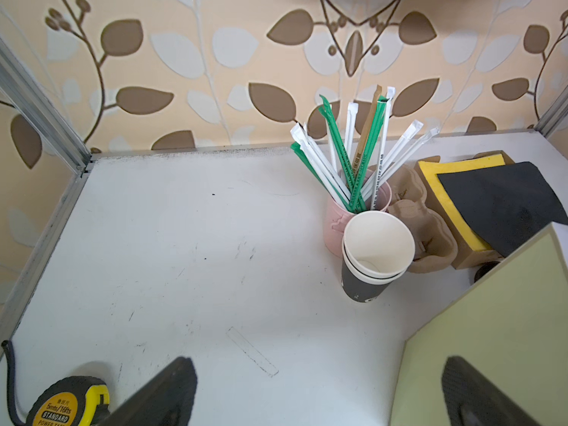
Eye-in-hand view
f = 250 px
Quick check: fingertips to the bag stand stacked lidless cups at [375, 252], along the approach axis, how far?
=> The remaining forward travel before the fingers are even with the bag stand stacked lidless cups at [375, 252] is 20.9 cm.
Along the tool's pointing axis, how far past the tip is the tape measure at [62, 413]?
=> The axial distance from the jaws to the tape measure at [62, 413] is 10.2 cm.
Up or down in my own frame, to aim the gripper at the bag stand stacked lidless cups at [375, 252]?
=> In the gripper's frame, the vertical direction toward the bag stand stacked lidless cups at [375, 252] is down.
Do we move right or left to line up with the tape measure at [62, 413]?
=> Measured against the claw, the tape measure at [62, 413] lies left.
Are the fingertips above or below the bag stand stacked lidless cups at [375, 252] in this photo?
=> The fingertips appear below the bag stand stacked lidless cups at [375, 252] in the photo.
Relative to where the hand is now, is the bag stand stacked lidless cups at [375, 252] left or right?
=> Relative to the end effector, the bag stand stacked lidless cups at [375, 252] falls on the right.
